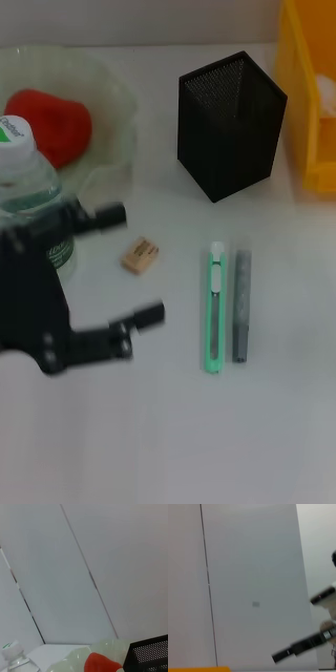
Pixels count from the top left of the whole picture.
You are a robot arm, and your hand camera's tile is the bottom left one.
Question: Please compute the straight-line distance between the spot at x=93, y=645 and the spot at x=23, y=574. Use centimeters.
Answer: Around 40.7 cm

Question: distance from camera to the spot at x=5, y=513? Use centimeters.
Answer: Around 86.6 cm

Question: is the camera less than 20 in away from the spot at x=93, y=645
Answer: No

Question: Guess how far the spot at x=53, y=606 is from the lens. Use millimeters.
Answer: Around 892 mm

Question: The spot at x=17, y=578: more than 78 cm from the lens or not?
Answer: Yes

